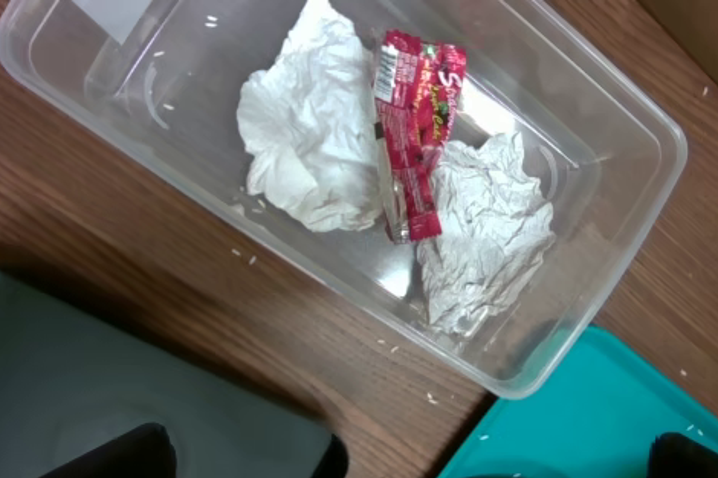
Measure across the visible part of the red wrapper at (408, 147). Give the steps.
True span ≈ 13.2 cm
Opposite edges: (394, 240), (424, 43)
Span in pixels = √((424 - 394)² + (240 - 43)²) = 199 px
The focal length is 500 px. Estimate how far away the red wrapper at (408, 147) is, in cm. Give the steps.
Distance = focal length · true span / span in pixels = 500 · 13.2 / 199 = 33.2 cm
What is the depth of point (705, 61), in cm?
39.4
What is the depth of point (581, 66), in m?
0.281
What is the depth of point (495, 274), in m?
0.358
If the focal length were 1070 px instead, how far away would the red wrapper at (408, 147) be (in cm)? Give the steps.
Distance = focal length · true span / span in pixels = 1070 · 13.2 / 199 = 71.0 cm
